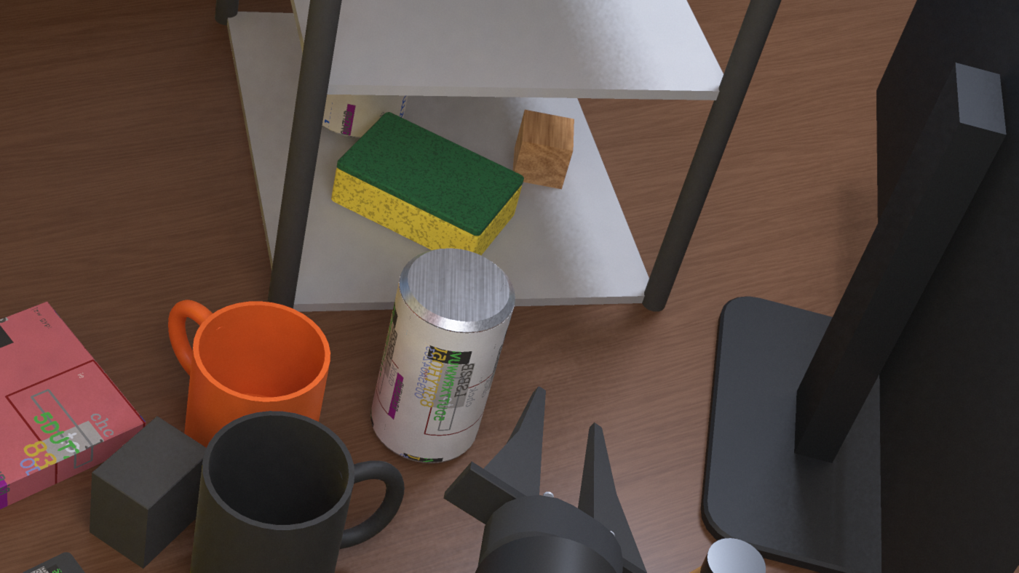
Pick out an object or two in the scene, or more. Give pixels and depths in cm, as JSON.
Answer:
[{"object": "mug", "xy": [248, 363], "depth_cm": 96.6}, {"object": "block", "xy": [147, 491], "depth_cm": 85.9}]

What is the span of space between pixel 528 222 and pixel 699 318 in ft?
0.449

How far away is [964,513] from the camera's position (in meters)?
0.765

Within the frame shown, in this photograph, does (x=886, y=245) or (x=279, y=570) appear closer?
(x=279, y=570)

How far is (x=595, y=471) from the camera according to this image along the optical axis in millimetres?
800

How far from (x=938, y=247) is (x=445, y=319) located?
27.5 cm

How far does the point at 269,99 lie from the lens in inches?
46.51

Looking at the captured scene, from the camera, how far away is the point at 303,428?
2.820 ft

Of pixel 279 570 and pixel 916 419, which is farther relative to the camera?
pixel 916 419

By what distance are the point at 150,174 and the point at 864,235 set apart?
1.707 ft

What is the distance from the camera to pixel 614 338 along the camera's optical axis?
108.8cm

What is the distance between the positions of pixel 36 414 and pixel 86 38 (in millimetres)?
380

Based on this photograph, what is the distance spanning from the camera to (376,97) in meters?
1.141

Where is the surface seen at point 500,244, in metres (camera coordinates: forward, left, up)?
(1.121, 0.006, 0.029)

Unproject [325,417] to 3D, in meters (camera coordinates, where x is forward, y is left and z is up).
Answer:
(0.990, 0.111, -0.079)

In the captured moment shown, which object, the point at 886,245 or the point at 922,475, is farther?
the point at 886,245

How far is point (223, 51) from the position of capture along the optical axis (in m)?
1.222

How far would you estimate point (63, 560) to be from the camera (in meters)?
0.880
